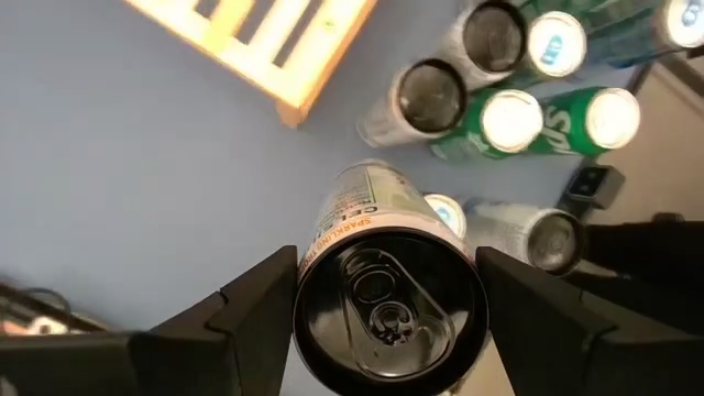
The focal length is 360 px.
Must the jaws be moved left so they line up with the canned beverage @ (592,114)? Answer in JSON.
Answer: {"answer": false}
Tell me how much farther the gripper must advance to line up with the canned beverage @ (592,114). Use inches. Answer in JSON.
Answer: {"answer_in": 9}
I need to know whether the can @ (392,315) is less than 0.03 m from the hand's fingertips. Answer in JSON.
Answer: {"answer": true}
